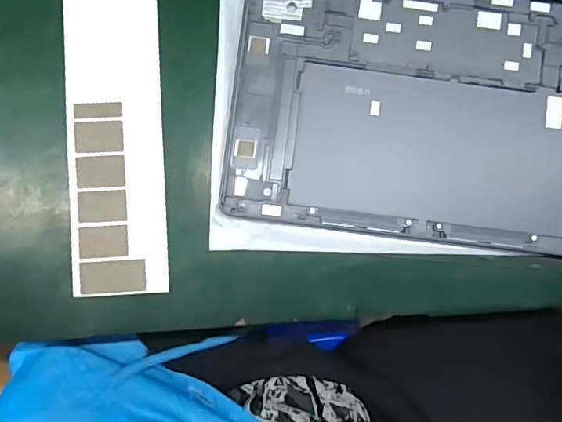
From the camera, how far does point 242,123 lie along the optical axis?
0.979ft

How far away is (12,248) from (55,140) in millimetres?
71

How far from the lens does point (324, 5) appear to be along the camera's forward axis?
1.003 feet

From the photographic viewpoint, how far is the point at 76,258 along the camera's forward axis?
29.2cm

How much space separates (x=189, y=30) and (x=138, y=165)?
0.092 m

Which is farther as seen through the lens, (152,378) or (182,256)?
(152,378)

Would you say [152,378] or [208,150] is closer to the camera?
[208,150]

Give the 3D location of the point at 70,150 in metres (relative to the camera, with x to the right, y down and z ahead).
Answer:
(-0.131, -0.037, 0.295)

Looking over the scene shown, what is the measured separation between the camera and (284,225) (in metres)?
0.297

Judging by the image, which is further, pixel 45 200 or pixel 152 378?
pixel 152 378

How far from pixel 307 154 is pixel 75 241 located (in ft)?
0.505

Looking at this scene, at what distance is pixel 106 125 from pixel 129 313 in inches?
4.64

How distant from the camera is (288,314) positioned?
0.985ft

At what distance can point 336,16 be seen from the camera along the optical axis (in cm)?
30.6

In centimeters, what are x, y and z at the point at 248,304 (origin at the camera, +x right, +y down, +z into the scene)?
(-2.0, 5.9, 29.9)

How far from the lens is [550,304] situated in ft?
0.998

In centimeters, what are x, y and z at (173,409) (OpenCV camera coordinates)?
(-8.2, 15.2, 36.1)

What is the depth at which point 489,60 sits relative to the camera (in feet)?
1.019

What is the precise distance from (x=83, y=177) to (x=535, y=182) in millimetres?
287

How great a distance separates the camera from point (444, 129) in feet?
0.990

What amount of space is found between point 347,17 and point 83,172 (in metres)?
0.194
